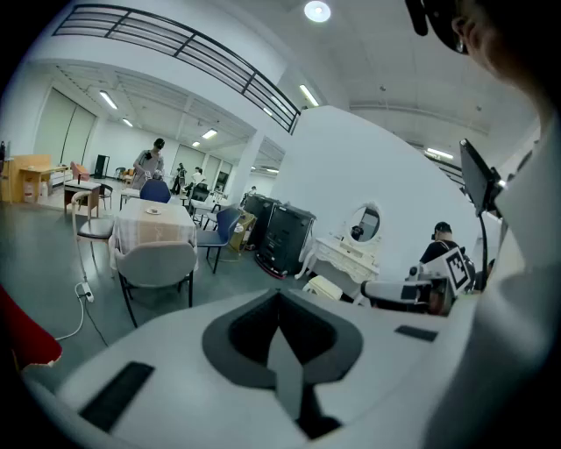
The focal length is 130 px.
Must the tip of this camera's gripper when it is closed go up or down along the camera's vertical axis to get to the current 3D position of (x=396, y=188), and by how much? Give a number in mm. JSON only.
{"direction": "up", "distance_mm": 566}

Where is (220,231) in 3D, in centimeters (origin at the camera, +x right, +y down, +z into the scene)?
(-71.4, 9.7, 157.7)

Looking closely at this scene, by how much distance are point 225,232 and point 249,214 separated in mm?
775

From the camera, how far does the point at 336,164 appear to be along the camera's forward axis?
217.4cm

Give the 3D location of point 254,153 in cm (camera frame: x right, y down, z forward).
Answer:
(-48.4, -151.1, 258.0)

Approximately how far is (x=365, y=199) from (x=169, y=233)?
8.000 feet

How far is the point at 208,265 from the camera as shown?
1.573m

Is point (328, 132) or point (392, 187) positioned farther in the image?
point (328, 132)

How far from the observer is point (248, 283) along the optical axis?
155.2cm

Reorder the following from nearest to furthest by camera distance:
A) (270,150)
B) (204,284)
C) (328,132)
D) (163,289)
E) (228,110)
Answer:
(163,289) → (204,284) → (228,110) → (328,132) → (270,150)

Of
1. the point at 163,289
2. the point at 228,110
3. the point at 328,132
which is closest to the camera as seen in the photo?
the point at 163,289

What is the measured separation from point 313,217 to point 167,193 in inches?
87.80

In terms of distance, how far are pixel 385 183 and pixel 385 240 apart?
2.789 ft

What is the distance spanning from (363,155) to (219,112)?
3.142 m

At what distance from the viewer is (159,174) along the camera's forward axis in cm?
192.7

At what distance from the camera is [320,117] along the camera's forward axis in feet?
8.107

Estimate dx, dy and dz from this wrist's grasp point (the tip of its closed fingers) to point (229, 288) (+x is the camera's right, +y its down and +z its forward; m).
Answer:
(-0.549, 0.665, 1.241)

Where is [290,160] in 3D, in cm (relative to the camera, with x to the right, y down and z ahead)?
(30.8, -149.7, 293.2)

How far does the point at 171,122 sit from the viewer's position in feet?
9.930

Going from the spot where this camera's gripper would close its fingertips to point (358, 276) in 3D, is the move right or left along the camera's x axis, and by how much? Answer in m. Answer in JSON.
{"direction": "right", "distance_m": 1.062}

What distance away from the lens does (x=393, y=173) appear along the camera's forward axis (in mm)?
1536

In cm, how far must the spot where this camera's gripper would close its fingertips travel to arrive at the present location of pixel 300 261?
213.4

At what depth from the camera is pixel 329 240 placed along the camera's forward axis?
2049mm

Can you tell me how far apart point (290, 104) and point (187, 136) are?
4.316 metres

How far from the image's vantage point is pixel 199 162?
5.232m

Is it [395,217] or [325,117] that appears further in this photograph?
[325,117]

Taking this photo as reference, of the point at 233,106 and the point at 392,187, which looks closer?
the point at 392,187
